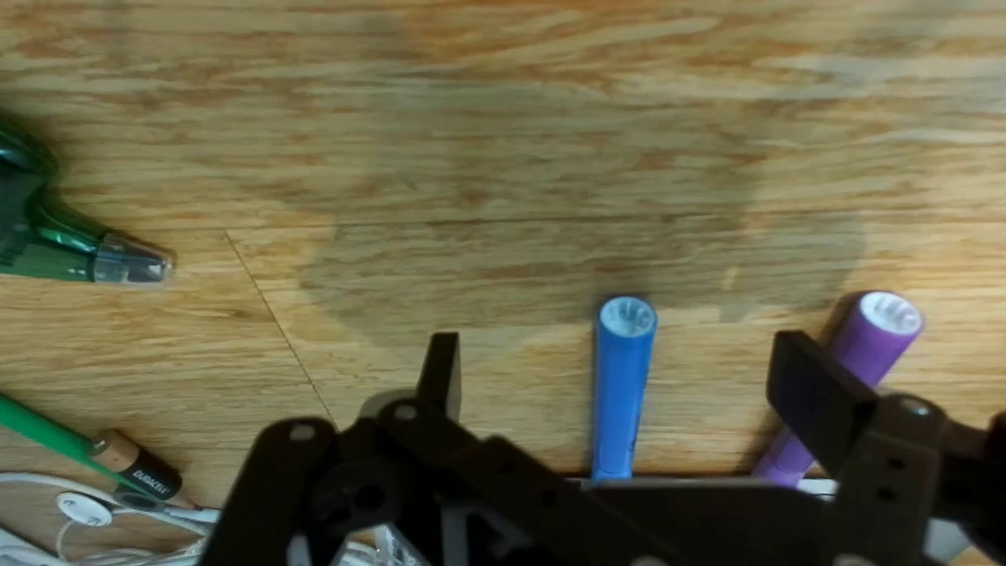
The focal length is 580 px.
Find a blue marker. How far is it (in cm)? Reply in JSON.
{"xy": [621, 386], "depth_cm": 19.3}
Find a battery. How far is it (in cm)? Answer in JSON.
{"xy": [141, 468], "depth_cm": 27.6}
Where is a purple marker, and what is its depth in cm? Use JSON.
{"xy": [868, 346], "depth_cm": 17.2}
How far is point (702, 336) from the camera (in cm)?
19.6
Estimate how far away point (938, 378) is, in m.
0.204
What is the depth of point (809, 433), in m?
0.140
